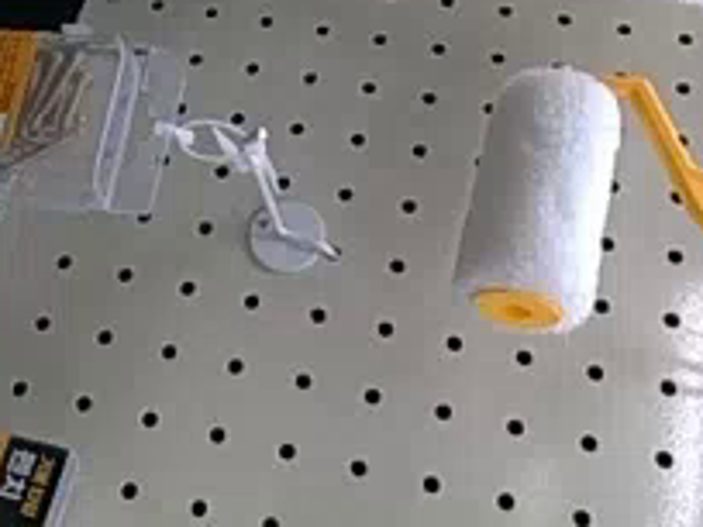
Question: What's the spatial distance between point <187, 291> and point <429, 266>? Answer in cm. Roughly is fine.
Answer: 11 cm.

Question: What's the spatial distance between point <49, 194> and point <67, 318>? Answer in cm. Roughly is fine.
Answer: 10 cm.

Question: What's the spatial distance between point <673, 384> and point <46, 470>? Answer in cm. Roughly is fine.
Answer: 24 cm.

Question: Point <429, 266> or point <46, 470>: which one is farther away from the camera?
Answer: Point <429, 266>.

